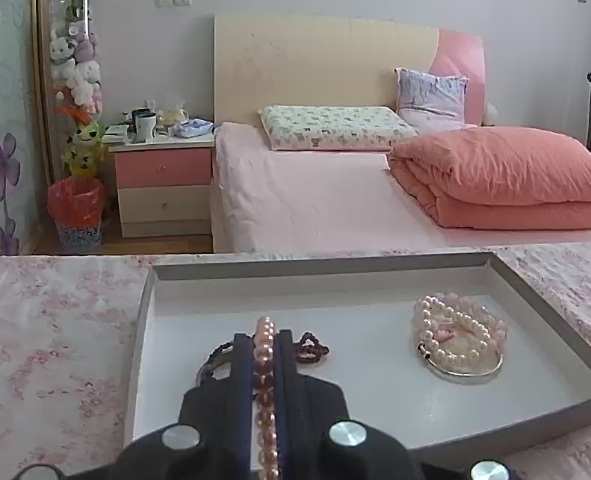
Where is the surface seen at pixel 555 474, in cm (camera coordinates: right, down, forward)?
(16.7, 14.7, 22.8)

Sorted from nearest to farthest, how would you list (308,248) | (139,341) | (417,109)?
(139,341) < (308,248) < (417,109)

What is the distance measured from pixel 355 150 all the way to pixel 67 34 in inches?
54.48

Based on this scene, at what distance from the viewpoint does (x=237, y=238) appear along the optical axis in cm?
124.3

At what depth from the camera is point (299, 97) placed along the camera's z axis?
7.223 ft

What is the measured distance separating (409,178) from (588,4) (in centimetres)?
225.0

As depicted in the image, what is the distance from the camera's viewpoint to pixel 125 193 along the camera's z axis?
1.955 m

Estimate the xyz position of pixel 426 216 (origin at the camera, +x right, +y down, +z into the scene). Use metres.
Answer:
(0.402, -0.070, 1.371)

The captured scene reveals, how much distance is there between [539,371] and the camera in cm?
31.7

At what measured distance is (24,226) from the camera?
1.779 metres

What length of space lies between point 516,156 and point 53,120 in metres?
2.069

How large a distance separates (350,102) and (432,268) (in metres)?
1.984

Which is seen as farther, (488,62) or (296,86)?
(488,62)

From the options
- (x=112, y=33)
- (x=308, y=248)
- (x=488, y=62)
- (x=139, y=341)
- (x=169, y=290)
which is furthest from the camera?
(x=488, y=62)

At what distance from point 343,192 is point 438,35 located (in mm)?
1327

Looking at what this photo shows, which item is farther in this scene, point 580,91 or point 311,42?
point 580,91

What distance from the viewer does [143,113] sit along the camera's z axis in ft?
6.537

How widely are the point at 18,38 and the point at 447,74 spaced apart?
215.3 centimetres

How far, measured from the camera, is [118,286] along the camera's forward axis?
39.8 centimetres

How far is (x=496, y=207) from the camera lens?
1.257m

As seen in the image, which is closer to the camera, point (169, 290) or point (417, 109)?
point (169, 290)

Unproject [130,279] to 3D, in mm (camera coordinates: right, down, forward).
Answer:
(-154, 38, 411)

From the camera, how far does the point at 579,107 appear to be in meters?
2.661
